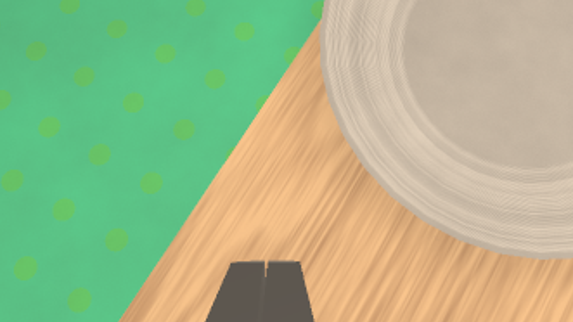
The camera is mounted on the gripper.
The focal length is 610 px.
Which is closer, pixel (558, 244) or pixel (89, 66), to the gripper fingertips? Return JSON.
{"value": "pixel (558, 244)"}
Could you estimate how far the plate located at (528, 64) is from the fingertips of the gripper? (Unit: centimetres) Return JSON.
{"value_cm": 27.5}
